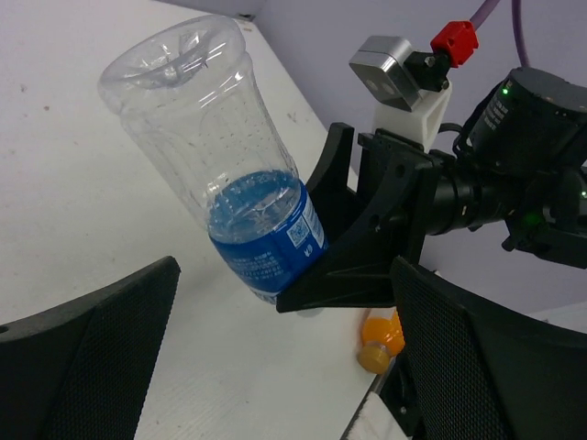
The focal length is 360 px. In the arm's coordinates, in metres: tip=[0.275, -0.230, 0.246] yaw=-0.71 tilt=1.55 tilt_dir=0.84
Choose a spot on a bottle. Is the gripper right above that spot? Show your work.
Bottle: pixel (182, 92)
Where the gripper would land: (101, 399)
Offset right in the image ≈ -0.063 m (measured in the arm's xy plane; from this camera angle, the point appears right of the landing spot)
Offset up in the image ≈ 0.070 m
Image right, in the arm's axes = (cos(yaw), sin(yaw)) = (cos(-0.71), sin(-0.71)) = (0.758, -0.652)
Image up, in the arm's axes = (-sin(yaw), cos(yaw)) = (0.652, 0.758)
Move = offset right × image right + offset up × image up = -0.063 × (0.758, -0.652) + 0.070 × (0.652, 0.758) = (-0.002, 0.094) m
Target = tip + move = (0.275, -0.230) + (-0.002, 0.094) = (0.273, -0.136) m
Length of the move = √((-0.002)² + 0.094²) = 0.094 m
Lined up (within 0.02 m)? 0.094 ≥ 0.02, so no
